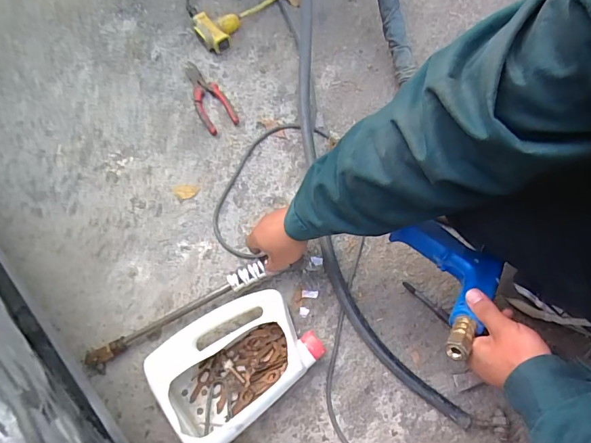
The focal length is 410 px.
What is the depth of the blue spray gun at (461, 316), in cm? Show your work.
Edge pixels: (400, 229), (466, 359)
Physical span ≈ 18.3 cm
Span in pixels = √((466 - 400)² + (359 - 229)²) = 146 px
Distance = focal length · physical span / span in pixels = 410 · 18.3 / 146 = 51.4 cm
